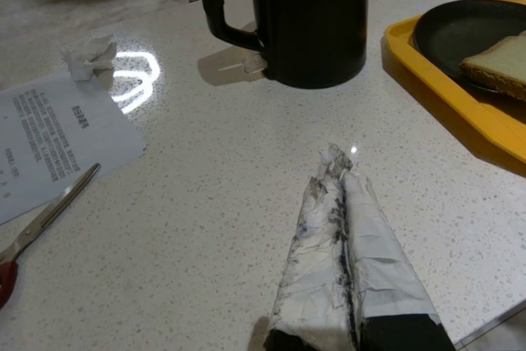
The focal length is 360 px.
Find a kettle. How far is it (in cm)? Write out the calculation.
Pixel: (316, 41)
Edges: (231, 44), (366, 44)
Size in the image = 366 - 231 = 135 px
Actual size: about 16.1 cm
Depth = focal length * actual size / size in the image = 360 * 16.1 / 135 = 42.9 cm
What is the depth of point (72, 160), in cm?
41.1
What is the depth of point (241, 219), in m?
0.341
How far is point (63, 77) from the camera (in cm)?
50.7
